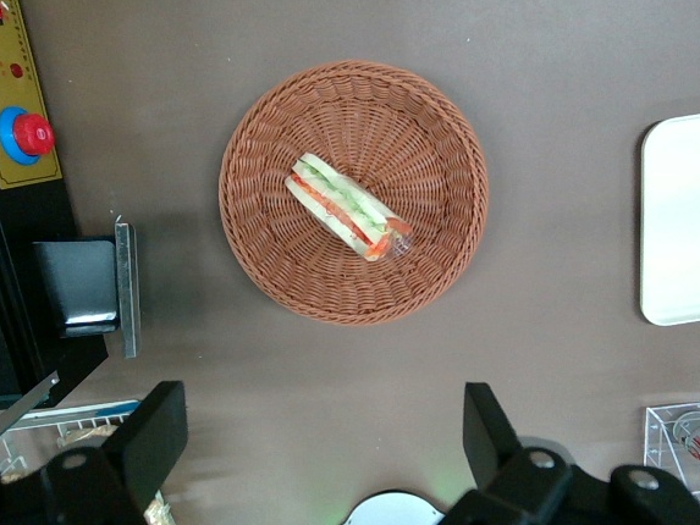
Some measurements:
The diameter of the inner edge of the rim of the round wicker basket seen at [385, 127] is 27.3 centimetres.
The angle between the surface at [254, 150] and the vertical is 29°.
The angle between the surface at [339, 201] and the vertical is 43°.
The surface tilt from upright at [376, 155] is 88°.
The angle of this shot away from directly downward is 19°.
